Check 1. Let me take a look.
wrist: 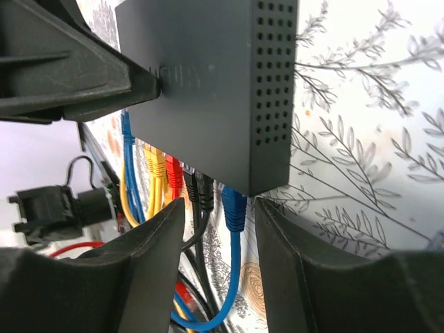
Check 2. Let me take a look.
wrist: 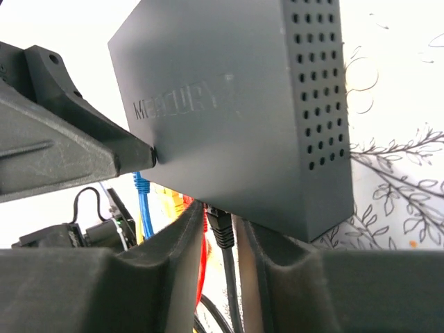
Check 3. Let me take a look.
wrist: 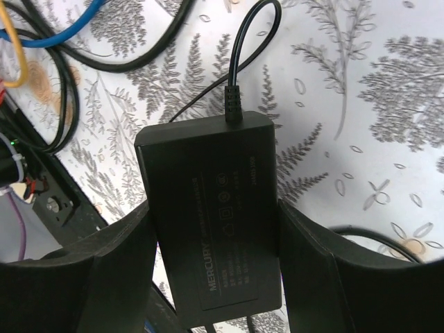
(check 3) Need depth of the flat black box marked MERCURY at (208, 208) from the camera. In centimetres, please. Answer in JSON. {"value_cm": 12.0}
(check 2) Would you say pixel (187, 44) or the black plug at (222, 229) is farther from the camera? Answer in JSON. {"value": "black plug at (222, 229)"}
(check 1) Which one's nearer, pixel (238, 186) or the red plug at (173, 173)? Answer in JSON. {"value": "pixel (238, 186)"}
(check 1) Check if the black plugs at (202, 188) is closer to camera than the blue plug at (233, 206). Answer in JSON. {"value": false}
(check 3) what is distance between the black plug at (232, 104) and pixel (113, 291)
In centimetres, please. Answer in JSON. {"value_cm": 8.4}
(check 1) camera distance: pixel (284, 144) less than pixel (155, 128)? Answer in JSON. {"value": true}
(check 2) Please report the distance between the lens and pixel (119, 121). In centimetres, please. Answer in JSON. {"value_cm": 32.0}
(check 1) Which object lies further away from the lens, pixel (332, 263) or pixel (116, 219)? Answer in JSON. {"value": "pixel (116, 219)"}
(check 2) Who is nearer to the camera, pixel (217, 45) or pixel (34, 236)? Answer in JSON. {"value": "pixel (217, 45)"}
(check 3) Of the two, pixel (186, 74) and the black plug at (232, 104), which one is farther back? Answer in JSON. {"value": "pixel (186, 74)"}
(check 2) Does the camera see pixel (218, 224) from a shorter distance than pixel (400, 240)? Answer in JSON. {"value": false}
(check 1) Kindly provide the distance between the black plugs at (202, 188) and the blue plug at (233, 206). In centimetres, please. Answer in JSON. {"value_cm": 3.5}
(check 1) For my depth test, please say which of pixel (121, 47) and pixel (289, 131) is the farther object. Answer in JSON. {"value": "pixel (121, 47)"}
